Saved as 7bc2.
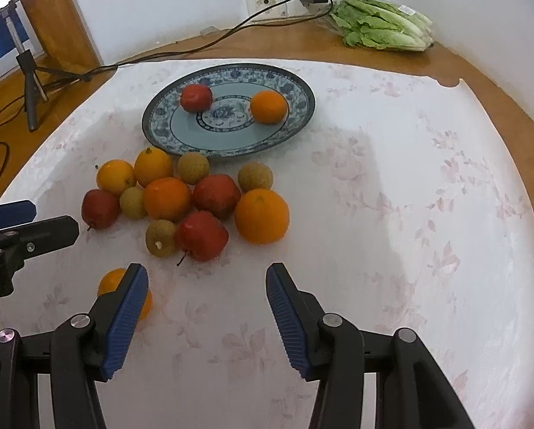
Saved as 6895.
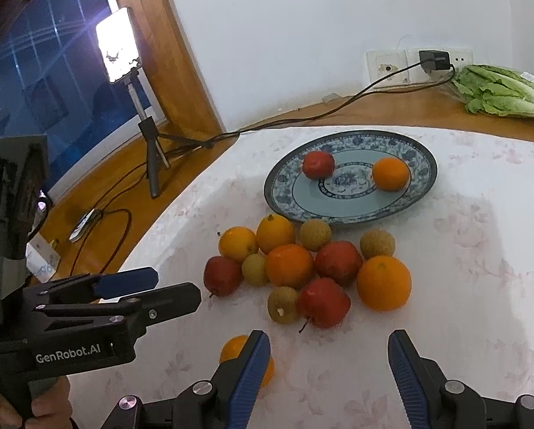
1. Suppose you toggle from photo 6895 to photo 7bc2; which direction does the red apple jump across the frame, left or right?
left
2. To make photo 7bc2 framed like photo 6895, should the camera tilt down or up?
up
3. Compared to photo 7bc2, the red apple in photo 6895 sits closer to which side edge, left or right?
right
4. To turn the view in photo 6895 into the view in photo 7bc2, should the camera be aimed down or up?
down
